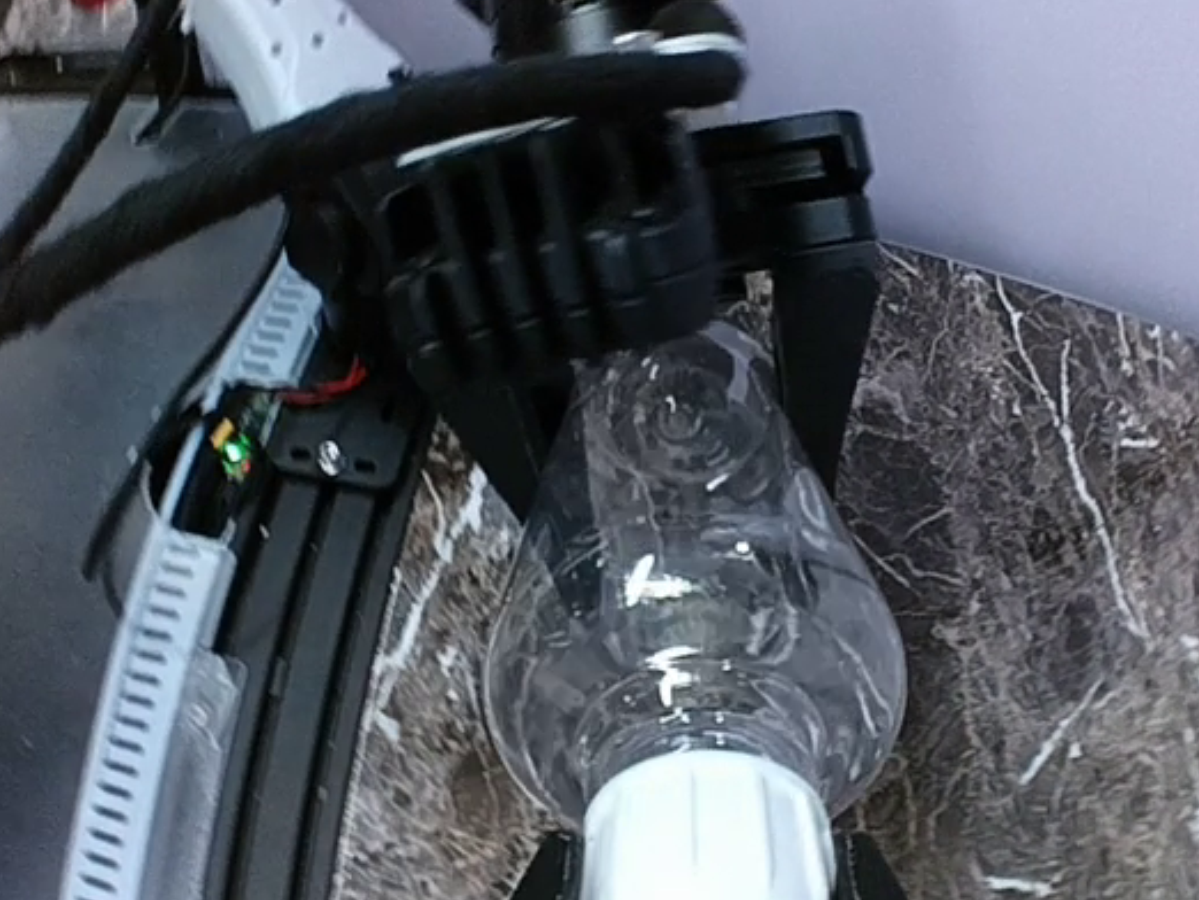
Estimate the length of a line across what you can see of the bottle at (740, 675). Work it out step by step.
Real size ≈ 6.2 cm
Edges: (512, 772), (888, 613)
Apparent size = √((888 - 512)² + (772 - 613)²) = 408 px
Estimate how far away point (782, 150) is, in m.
0.14
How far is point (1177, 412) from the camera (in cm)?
53.1
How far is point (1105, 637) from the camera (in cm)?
41.6
